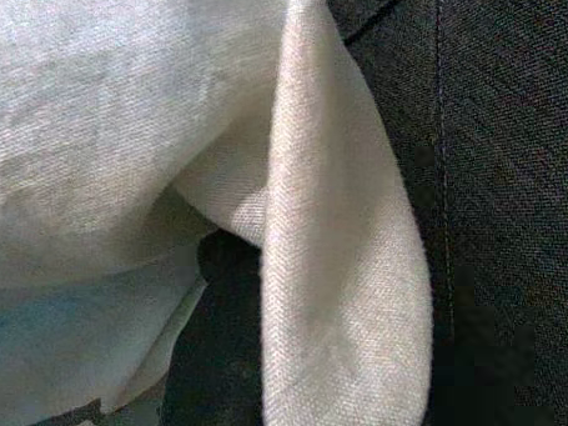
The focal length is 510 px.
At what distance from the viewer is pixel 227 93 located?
0.064m

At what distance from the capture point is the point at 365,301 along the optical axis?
0.064 meters

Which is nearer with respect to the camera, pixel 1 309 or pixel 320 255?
pixel 320 255

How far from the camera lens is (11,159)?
0.196 feet

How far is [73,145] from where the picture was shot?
61mm

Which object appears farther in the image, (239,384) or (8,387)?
(8,387)

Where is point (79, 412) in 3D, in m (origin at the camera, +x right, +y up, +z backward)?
(-0.043, -0.042, -0.107)

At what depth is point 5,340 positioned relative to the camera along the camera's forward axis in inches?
3.71

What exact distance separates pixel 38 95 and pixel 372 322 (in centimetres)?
5.0

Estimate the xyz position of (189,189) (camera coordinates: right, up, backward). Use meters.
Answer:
(-0.012, 0.003, -0.065)

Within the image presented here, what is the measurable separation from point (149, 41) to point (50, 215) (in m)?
0.024

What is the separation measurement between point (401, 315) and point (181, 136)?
35mm

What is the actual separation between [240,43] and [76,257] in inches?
1.41

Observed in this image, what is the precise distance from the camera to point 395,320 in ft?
0.206

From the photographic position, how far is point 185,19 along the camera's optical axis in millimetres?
60

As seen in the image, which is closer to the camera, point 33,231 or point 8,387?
point 33,231

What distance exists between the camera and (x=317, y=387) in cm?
5.8

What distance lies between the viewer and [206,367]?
0.204ft

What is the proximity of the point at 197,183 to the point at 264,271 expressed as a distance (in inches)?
0.58

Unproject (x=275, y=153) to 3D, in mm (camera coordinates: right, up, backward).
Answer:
(-1, 7, -60)
